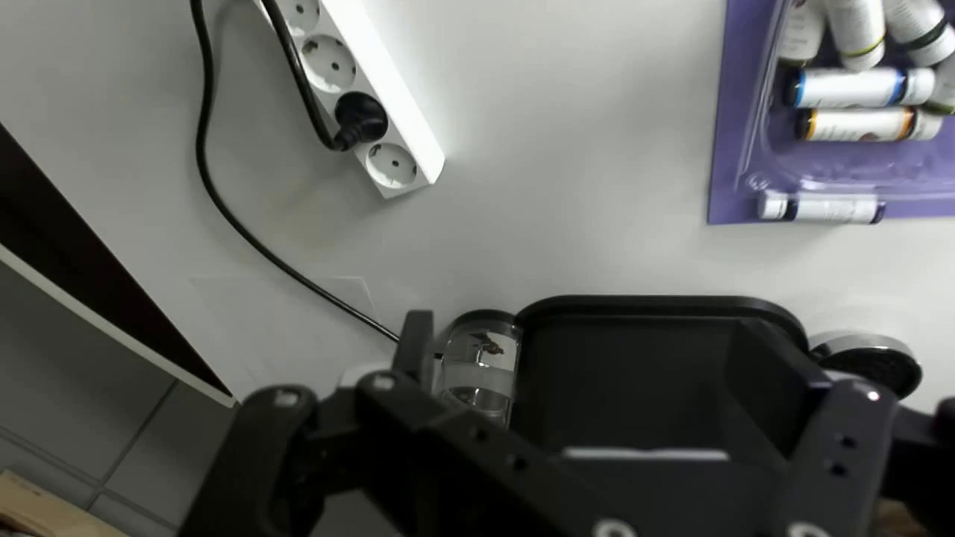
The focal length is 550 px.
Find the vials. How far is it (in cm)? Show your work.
Location: (850, 86)
Endpoints: (863, 71), (863, 107)
Apparent size = 107 - 71 = 36 px
Physical size ≈ 2.2 cm
Distance = focal length · physical size / apparent size = 550 · 2.2 / 36 = 33.6 cm
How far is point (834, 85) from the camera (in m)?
0.334
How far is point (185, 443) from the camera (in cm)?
108.5
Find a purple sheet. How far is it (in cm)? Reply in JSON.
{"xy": [723, 161], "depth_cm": 40.6}
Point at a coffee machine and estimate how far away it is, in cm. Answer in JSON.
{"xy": [627, 365], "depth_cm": 47.7}
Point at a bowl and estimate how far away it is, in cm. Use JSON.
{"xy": [858, 176], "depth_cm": 39.4}
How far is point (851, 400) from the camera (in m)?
0.112
